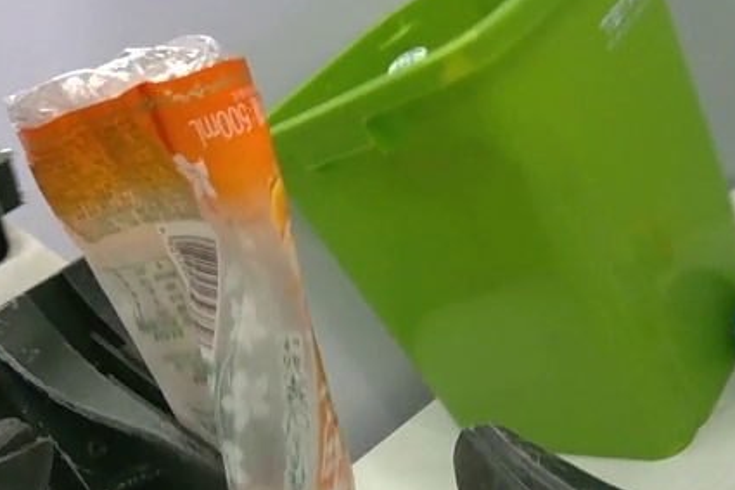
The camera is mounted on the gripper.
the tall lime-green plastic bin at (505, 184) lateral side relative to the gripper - Right.
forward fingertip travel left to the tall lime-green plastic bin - 322 mm.
